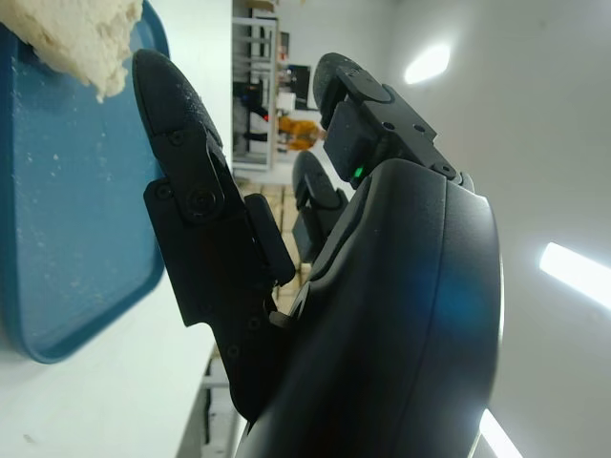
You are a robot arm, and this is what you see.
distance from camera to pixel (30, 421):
13.8 cm.
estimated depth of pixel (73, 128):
15.3 cm.
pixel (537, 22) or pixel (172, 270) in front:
Pixel (172, 270).
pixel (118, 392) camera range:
22.4 cm.
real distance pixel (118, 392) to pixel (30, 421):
9.2 cm.
